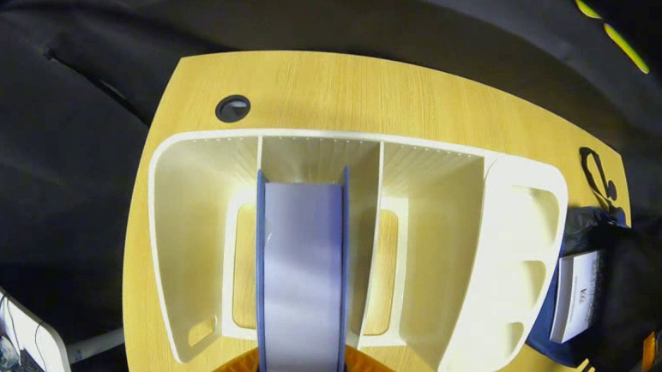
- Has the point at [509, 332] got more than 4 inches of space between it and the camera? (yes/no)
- yes
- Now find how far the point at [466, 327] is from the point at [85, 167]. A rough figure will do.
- 30 inches
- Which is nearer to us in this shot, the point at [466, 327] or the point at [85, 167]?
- the point at [466, 327]
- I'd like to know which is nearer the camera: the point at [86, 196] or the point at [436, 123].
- the point at [436, 123]
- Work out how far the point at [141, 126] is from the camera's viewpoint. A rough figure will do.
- 23 inches
